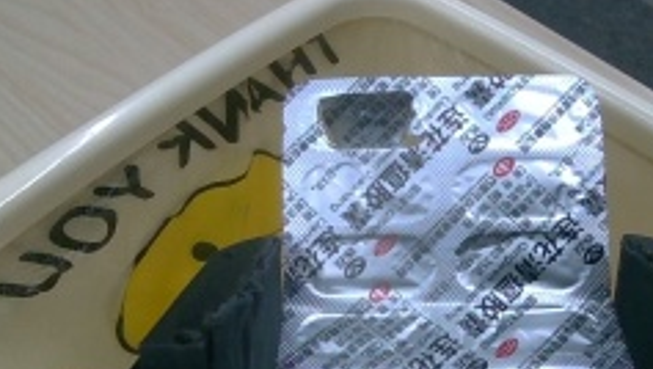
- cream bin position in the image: [17, 249]
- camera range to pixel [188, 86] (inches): 6
